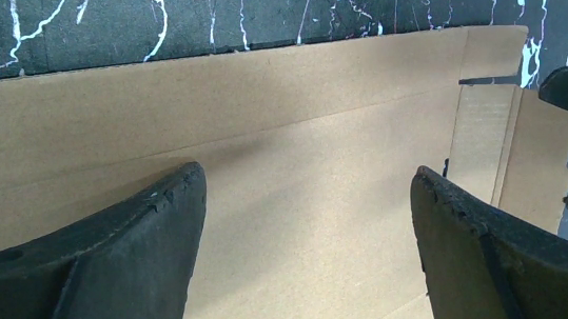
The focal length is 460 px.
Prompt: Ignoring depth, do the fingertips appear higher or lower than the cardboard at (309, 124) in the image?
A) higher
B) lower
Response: B

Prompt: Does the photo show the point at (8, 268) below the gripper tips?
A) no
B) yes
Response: B

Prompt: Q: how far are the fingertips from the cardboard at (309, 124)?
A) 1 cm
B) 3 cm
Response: B

